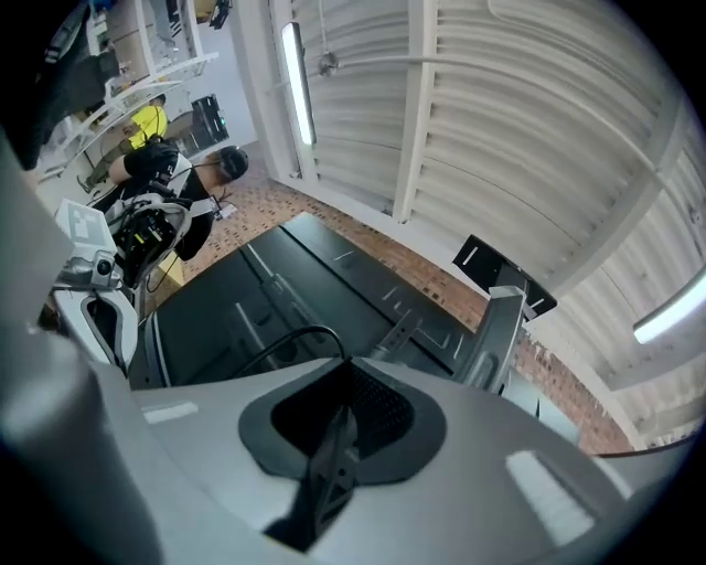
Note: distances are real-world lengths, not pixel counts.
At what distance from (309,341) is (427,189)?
1.541m

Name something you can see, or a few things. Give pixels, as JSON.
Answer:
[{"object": "tube light", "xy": [295, 78]}, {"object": "white corrugated ceiling", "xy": [498, 120]}, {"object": "thin black cable", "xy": [290, 338]}]

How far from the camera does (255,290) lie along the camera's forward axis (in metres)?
0.240

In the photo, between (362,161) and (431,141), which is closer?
(431,141)

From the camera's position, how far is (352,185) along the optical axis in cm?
183.8

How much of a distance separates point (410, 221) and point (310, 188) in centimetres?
130.3

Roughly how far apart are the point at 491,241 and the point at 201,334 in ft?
5.749

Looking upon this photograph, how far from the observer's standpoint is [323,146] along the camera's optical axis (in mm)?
1686

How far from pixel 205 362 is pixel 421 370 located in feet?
1.319

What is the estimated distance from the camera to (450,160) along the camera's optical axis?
0.983 meters

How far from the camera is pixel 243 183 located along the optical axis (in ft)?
7.475

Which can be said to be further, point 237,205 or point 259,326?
point 237,205

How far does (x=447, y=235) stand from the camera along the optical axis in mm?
1427

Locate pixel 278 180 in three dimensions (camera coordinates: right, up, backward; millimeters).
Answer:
(-1105, 1465, -2163)

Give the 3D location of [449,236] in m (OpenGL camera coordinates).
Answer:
(0.905, 0.393, -1.414)

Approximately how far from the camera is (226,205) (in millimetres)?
1884

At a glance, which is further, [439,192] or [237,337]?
[439,192]

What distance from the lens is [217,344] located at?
259 mm
